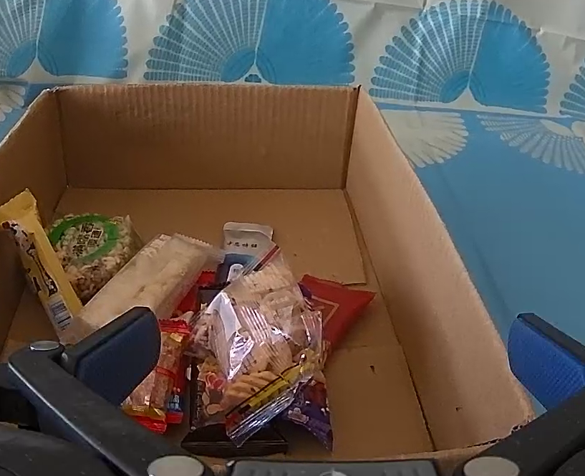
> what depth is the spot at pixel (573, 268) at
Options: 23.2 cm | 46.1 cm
46.1 cm
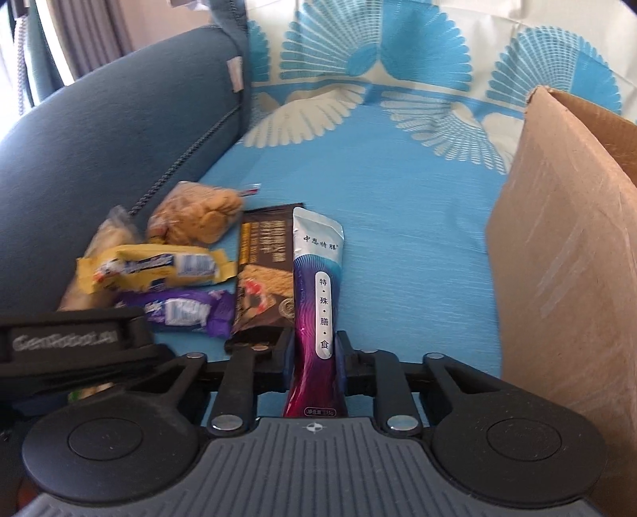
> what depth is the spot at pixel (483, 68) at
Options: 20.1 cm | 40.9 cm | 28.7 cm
28.7 cm
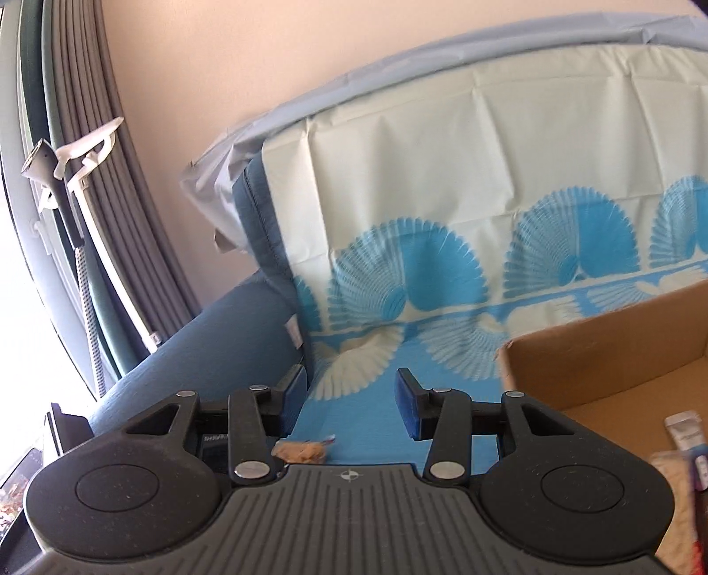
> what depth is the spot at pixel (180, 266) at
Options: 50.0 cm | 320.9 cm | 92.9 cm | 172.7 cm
92.9 cm
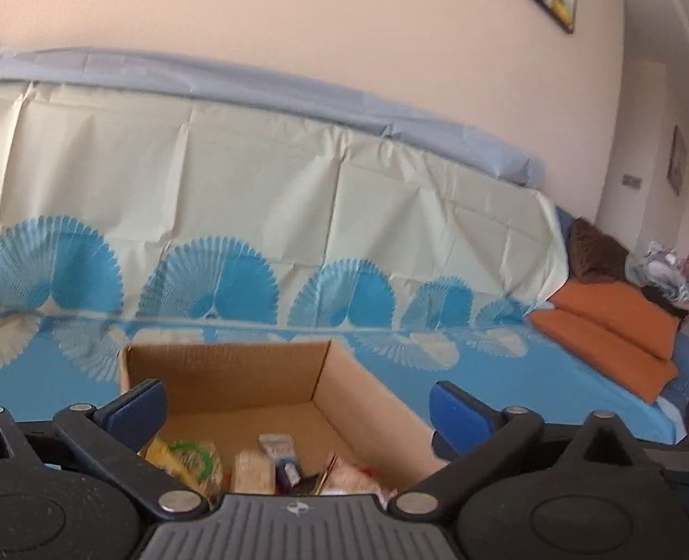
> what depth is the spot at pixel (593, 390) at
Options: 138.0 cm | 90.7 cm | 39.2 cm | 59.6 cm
90.7 cm
